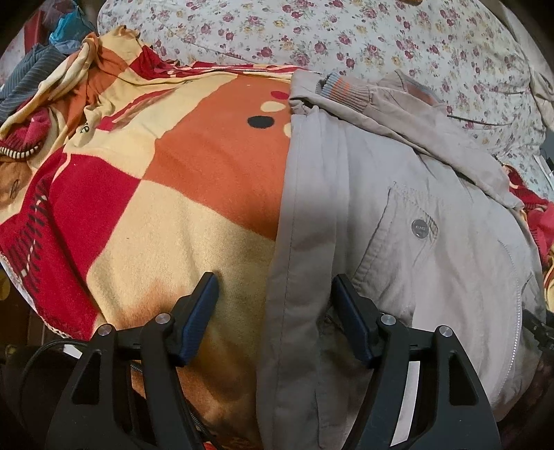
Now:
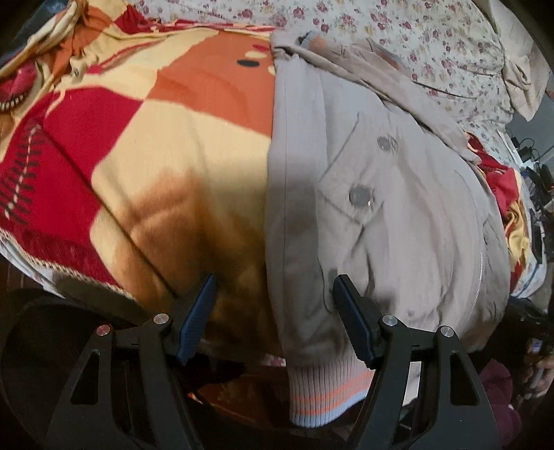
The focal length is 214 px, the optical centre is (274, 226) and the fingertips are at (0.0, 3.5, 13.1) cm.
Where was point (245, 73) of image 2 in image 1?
[255, 138]
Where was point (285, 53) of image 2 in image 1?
[303, 105]
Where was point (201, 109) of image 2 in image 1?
[198, 198]
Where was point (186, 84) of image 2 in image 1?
[184, 161]
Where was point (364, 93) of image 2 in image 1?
[398, 152]
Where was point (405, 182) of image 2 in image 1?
[441, 278]
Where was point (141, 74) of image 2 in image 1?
[141, 143]
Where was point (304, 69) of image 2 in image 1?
[324, 127]
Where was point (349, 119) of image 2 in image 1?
[378, 200]
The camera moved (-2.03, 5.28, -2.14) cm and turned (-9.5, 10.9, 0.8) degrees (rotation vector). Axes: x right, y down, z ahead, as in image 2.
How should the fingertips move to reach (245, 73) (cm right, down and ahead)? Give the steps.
Match in image 1: (255, 138)
Lens distortion: too large to triangulate
Depth ~ 17.8 cm
Right of the camera ~ -3.0 cm
Down from the camera ~ -15.8 cm
From the fingertips = (right, down, depth) - fingertips = (-3.0, -15.8, 17.8) - (0.0, 3.5, 13.1) = (-3.0, -19.3, 4.7) cm
Between the fingers? no
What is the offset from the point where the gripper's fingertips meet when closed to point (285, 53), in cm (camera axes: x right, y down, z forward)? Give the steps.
Match in image 1: (303, 105)
Lens distortion: large, but it has little effect on this depth
Without the rotation = (303, 105) rotated by (9.5, -10.9, -0.8) degrees = (261, 54)
Shift in x = 261 - 285 = -24 px
Pixels from centre = 261 - 274 = -13 px
Depth = (focal length * move right - pixels from centre * move ahead) / shift = (214 * (-2.03) - (-13) * (-2.14)) / (-24) = (-434.42 - 27.82) / (-24) = -462.24 / (-24) = 19.3 cm
Right of the camera ~ 1.3 cm
Down from the camera ~ -20.6 cm
From the fingertips = (right, down, depth) - fingertips = (1.3, -20.6, 19.3) - (0.0, 3.5, 13.1) = (1.3, -24.1, 6.2) cm
Between the fingers? no
